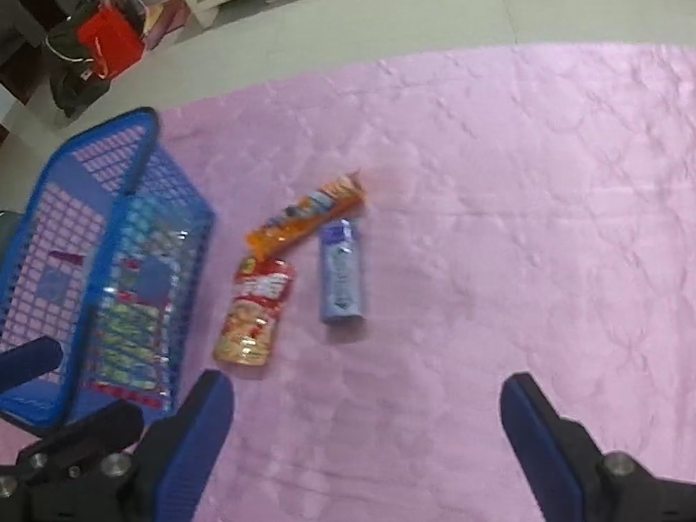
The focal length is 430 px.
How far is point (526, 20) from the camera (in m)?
0.981
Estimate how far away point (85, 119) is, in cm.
152.7
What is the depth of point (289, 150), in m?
0.407
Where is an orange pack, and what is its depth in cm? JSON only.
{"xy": [308, 210], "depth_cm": 33.8}
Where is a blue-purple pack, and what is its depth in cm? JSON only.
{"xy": [340, 269], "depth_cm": 31.1}
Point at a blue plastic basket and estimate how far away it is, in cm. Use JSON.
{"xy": [110, 164], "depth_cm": 35.4}
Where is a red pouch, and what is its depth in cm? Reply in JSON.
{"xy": [255, 309], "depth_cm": 32.4}
